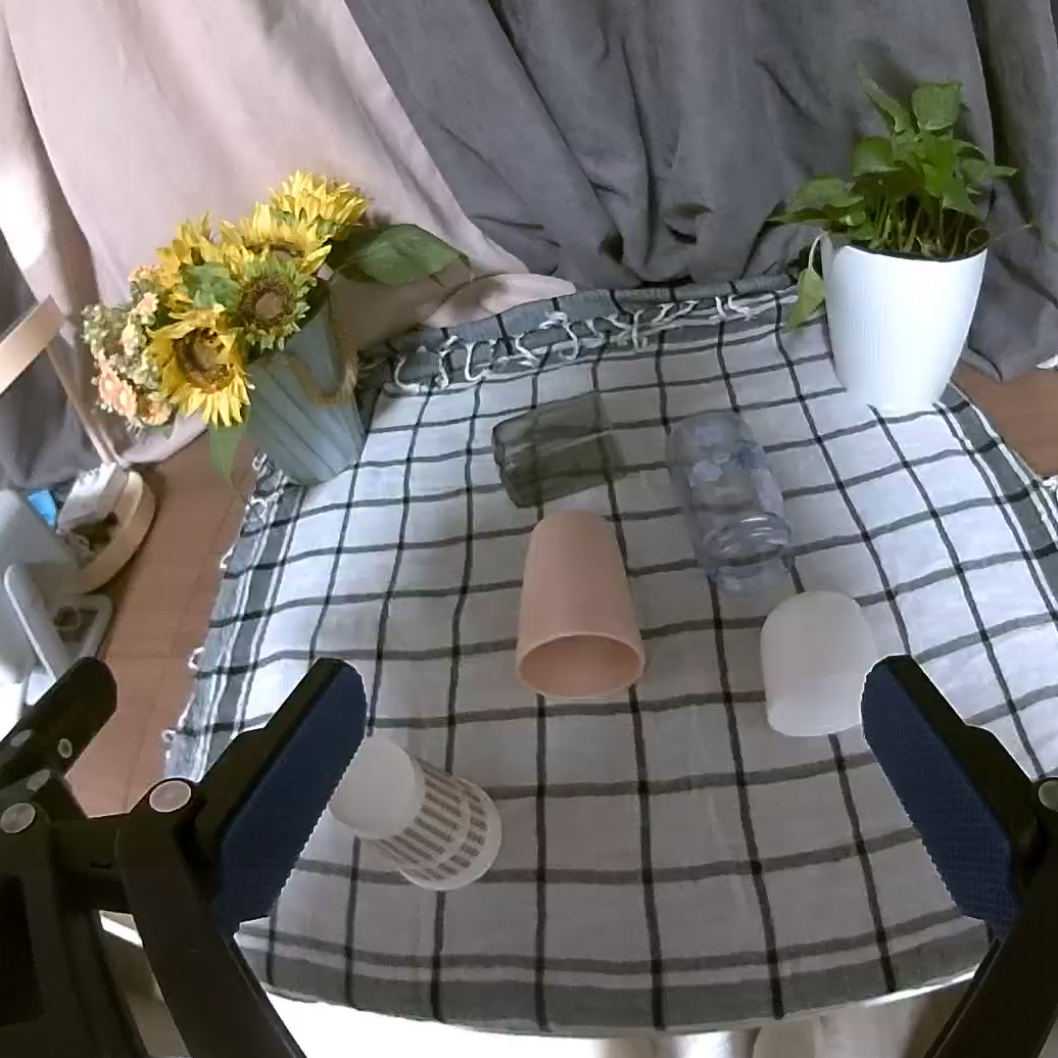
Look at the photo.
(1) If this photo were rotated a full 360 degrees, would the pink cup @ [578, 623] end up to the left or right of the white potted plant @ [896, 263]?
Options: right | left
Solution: left
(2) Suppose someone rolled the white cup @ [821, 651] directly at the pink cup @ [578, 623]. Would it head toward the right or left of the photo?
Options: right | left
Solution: left
